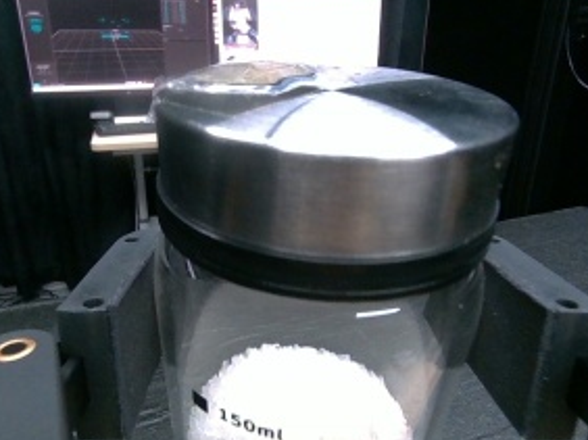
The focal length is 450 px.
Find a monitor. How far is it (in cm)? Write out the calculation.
Position in the image: (115, 34)
Opposite edges: (23, 38), (209, 38)
Span in the image = 209 - 23 = 186 px
Actual span ≈ 73.8 cm
Distance = focal length · actual span / span in the image = 450 · 73.8 / 186 = 178.5 cm
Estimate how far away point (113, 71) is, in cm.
188.0
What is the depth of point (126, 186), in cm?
227.2
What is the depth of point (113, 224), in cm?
231.0
